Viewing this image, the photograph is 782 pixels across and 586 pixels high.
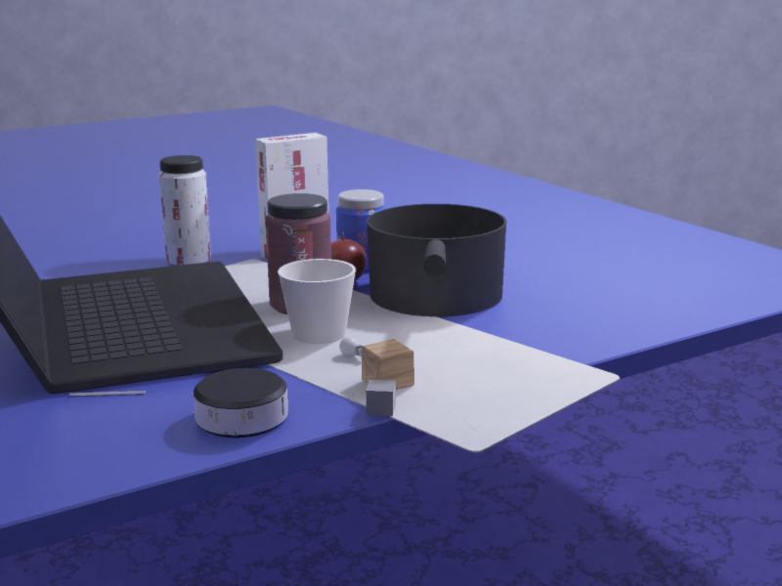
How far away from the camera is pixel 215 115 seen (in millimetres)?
2642

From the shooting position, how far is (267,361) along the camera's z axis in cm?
107.1

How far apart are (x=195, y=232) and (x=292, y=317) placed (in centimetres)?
32.0

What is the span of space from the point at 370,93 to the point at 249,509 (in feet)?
5.884

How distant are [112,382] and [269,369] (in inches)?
6.15

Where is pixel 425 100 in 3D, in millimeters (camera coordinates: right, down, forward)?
(115, -639, 3416)

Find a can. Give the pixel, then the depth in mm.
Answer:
(240,402), 907 mm

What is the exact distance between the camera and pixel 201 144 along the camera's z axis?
2.270 m

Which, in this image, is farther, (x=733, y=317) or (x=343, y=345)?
(x=733, y=317)

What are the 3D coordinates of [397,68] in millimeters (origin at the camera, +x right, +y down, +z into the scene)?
(21, -735, 3382)

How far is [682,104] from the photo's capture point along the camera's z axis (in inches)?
135.33

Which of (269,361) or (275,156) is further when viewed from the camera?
(275,156)

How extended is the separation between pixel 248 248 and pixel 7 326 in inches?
21.61

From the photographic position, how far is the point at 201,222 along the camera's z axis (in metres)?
1.388

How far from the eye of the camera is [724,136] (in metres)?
3.475

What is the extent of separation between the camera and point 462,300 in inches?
47.38

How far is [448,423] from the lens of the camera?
939 mm

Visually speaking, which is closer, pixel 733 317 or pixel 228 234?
pixel 733 317
